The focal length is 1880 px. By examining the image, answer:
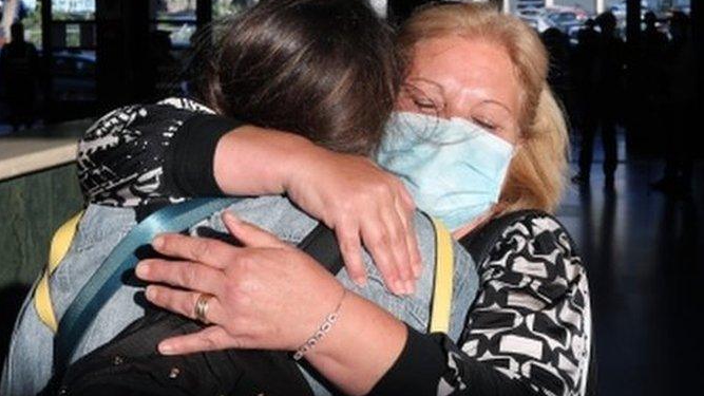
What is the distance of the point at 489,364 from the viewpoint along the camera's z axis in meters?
2.26

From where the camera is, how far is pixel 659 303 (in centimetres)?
1171

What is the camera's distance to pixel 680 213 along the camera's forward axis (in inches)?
678

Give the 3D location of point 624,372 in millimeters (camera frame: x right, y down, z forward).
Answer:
(1370, 877, 9439)

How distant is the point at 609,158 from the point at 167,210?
18.7m

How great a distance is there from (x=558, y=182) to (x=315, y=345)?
928 millimetres

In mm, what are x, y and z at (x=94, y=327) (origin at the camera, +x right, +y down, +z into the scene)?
(-288, 145, 2115)

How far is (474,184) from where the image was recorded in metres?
2.57

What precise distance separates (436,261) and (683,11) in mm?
21063

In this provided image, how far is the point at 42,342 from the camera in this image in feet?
7.40

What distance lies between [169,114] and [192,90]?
0.08 metres

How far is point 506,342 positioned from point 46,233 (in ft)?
11.9

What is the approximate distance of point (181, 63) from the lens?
2.62 metres

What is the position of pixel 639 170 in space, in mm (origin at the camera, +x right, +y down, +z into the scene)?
(3458, -330, 22554)

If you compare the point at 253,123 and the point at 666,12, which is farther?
the point at 666,12

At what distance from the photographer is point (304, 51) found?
7.44 feet

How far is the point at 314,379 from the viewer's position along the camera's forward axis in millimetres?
2138

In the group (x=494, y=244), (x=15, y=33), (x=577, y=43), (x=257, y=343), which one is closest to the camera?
(x=257, y=343)

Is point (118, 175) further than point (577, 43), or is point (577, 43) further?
point (577, 43)

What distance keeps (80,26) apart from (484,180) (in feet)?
74.9

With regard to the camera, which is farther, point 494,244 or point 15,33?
point 15,33

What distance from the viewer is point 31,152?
18.5 feet

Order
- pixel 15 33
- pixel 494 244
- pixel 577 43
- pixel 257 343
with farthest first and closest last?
pixel 15 33 > pixel 577 43 > pixel 494 244 > pixel 257 343
